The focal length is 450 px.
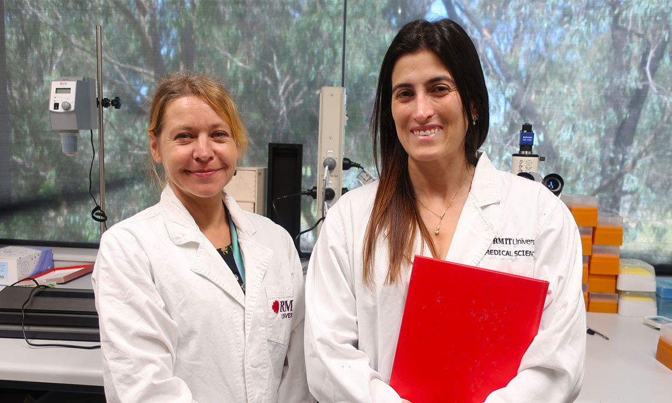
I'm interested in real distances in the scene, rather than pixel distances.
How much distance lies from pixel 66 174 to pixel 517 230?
245 centimetres

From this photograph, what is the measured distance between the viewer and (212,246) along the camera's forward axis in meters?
1.13

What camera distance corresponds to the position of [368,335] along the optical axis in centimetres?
105

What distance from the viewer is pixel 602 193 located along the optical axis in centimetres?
232

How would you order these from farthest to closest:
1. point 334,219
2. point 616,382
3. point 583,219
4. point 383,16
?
point 383,16 → point 583,219 → point 616,382 → point 334,219

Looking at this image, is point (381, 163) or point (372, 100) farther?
point (372, 100)

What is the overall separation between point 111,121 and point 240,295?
1.83 meters

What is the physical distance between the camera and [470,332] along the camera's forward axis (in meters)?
0.99

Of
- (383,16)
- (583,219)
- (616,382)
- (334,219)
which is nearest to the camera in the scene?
(334,219)

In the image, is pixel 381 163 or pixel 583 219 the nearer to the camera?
pixel 381 163

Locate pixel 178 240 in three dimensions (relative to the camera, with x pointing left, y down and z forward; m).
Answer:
(0.38, 0.09, 1.08)

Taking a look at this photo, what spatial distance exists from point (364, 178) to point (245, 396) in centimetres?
98

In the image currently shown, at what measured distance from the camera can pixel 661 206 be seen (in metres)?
2.31

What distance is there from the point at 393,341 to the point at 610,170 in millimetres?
1855

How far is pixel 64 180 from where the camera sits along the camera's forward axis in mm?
2527

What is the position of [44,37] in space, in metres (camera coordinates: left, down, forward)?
(1.60, -0.90, 2.45)

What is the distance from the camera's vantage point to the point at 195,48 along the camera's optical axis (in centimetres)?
242

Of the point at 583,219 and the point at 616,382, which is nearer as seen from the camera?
the point at 616,382

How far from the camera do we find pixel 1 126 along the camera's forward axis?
250 centimetres

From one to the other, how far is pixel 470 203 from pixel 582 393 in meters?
0.68

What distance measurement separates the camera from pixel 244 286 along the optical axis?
113 cm

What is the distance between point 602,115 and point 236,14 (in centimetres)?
198

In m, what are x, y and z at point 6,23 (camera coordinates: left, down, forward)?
(1.82, -0.98, 2.46)
